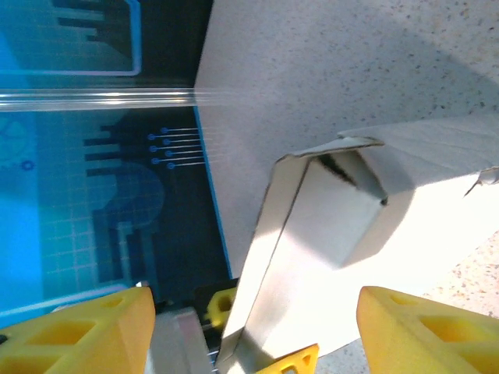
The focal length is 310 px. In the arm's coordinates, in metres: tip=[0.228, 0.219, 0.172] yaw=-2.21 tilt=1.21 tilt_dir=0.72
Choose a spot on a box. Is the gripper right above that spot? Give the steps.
Box: at (383, 206)
Where the gripper would land: (345, 280)
Offset right in the image: about 0.014 m
Offset up in the image: about 0.032 m
Image right, in the arm's axes = (cos(yaw), sin(yaw)) = (cos(-2.21), sin(-2.21)) = (-0.597, -0.803)
Image up, in the arm's axes = (-sin(yaw), cos(yaw)) = (0.803, -0.597)
Move = offset right * image right + offset up * image up = 0.014 * (-0.597, -0.803) + 0.032 * (0.803, -0.597) = (0.017, -0.030) m
Goal = tip + move = (0.228, 0.219) + (0.017, -0.030) = (0.245, 0.189) m
Length of the move = sqrt(0.017^2 + (-0.030)^2) = 0.034 m
Lined up (within 0.02 m)? 0.034 >= 0.02, so no
